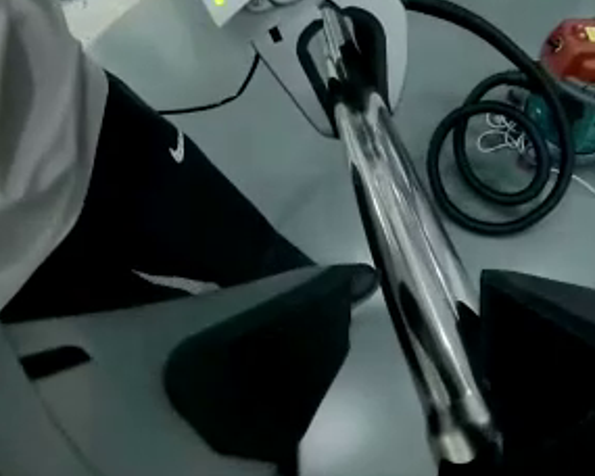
Prompt: How far off is the spot at (264, 134) from whoever took this picture? Round it. Say it as you would aloud.
Response: one hundred nineteen centimetres

Prompt: Which is closest to the camera between the spot at (445, 176) and the spot at (239, 163)?
Response: the spot at (445, 176)

Prompt: What's the depth of the spot at (245, 140) in this frame? Round it. Say it as you would aloud.
Response: one hundred twenty-one centimetres

Prompt: What depth would a depth sensor at the camera report for the spot at (232, 176)? Round it. Say it as you would aloud.
Response: one hundred seventeen centimetres

Prompt: In three-dimensional space, how far apart are the spot at (245, 140) and the spot at (239, 163)? Round it. Say it as you would aloud.
Response: ten centimetres

Prompt: What distance separates the spot at (213, 128) from the camera? Round it. Say it as you would aloud.
Response: one hundred thirty centimetres

